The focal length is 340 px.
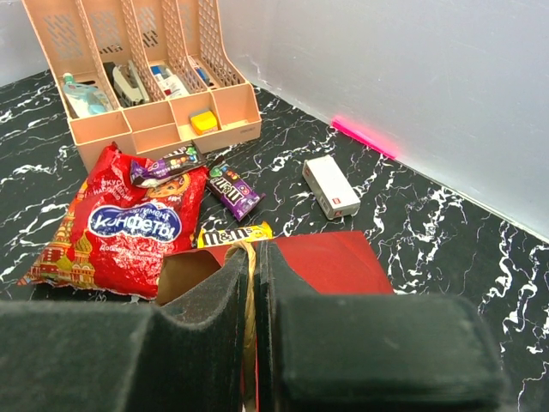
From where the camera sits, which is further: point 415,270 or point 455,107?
point 455,107

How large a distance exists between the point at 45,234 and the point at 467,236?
69.0cm

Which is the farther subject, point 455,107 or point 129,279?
point 455,107

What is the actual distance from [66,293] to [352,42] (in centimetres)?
63.6

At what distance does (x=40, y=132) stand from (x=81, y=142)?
15.7 centimetres

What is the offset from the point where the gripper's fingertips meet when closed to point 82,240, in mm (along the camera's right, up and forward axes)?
(-237, -23, 278)

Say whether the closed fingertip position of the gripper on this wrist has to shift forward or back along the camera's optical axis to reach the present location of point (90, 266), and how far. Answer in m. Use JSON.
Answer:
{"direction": "forward", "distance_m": 0.276}

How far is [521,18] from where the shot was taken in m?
0.482

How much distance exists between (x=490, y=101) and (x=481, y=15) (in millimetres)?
134

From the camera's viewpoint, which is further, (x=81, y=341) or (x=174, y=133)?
(x=174, y=133)

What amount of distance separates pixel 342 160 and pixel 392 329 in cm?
66.5

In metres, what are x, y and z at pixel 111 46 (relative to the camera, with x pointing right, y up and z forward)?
(-0.351, 0.348, 0.715)

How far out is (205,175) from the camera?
51.8cm

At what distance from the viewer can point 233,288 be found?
3.66 inches

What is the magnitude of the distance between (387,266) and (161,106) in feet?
1.531

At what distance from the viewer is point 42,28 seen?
62.6cm

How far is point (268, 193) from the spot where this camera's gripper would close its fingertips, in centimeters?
45.3

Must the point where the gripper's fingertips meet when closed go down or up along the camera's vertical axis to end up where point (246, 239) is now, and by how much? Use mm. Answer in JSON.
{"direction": "down", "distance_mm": 27}

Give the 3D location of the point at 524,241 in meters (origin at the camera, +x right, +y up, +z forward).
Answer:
(0.451, -0.058, 0.602)

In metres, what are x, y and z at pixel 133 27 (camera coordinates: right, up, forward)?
(-0.273, 0.351, 0.644)

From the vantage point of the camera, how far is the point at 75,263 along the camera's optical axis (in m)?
0.426

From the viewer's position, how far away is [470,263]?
1.833 feet

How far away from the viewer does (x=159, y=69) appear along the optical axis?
2.512 feet

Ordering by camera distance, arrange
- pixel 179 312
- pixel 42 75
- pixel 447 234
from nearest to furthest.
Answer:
pixel 179 312
pixel 447 234
pixel 42 75

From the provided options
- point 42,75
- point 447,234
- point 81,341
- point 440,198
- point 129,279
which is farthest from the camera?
point 42,75

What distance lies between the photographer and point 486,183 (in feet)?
2.089

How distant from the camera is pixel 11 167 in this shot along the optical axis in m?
0.567
